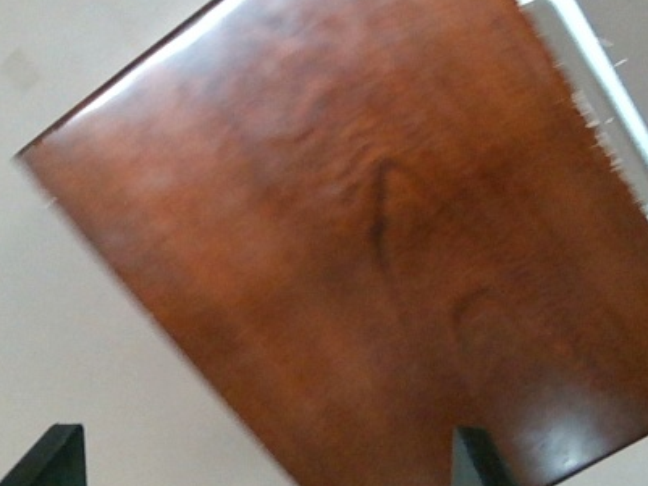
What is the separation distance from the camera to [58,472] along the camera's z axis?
13.7cm

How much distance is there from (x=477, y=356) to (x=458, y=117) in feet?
0.449

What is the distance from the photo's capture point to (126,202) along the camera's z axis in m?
0.329

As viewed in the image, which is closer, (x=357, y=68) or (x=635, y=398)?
(x=357, y=68)

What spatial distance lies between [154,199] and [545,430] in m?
0.261

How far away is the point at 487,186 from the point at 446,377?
11.4 cm

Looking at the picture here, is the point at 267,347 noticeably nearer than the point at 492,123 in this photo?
No

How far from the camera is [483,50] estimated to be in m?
0.304

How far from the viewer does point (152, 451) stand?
24.70 inches

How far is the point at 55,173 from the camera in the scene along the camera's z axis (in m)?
0.324

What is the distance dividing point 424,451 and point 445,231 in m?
0.138

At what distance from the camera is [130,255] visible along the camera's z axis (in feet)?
1.113

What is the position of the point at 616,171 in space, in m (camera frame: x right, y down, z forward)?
(0.151, -0.037, 0.324)

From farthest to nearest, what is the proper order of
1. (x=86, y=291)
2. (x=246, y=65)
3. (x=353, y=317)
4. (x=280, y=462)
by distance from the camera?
(x=86, y=291) > (x=280, y=462) > (x=353, y=317) > (x=246, y=65)

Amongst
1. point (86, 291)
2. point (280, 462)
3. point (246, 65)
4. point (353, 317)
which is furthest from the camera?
point (86, 291)

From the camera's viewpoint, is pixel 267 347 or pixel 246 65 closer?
pixel 246 65

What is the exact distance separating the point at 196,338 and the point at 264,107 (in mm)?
136

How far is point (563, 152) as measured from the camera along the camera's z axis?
321 mm

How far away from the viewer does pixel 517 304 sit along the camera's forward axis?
1.147ft

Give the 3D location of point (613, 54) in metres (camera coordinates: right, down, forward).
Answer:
(0.234, -0.153, 0.501)

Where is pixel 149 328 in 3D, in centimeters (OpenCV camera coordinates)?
(-16.2, 7.9, 58.3)

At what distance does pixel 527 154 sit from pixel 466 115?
3.8 cm

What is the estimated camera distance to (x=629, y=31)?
495 millimetres
